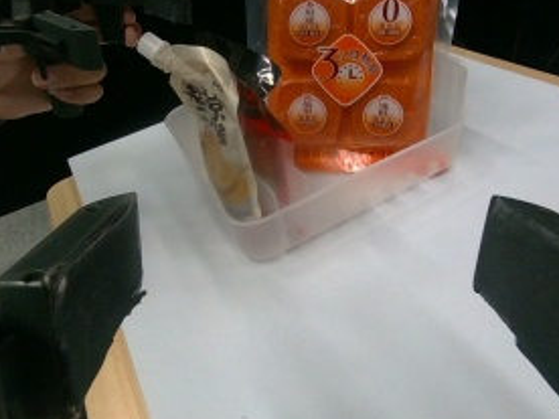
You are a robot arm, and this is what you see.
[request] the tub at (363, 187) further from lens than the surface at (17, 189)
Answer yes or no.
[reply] No.
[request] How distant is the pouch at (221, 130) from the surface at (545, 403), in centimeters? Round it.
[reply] 25 centimeters.
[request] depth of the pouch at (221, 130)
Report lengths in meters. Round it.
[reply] 0.31 meters.
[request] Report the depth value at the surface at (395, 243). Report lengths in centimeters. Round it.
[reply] 35 centimeters.
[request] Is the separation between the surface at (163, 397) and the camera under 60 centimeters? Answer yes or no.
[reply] Yes.
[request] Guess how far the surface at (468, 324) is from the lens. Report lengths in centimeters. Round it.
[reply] 28 centimeters.
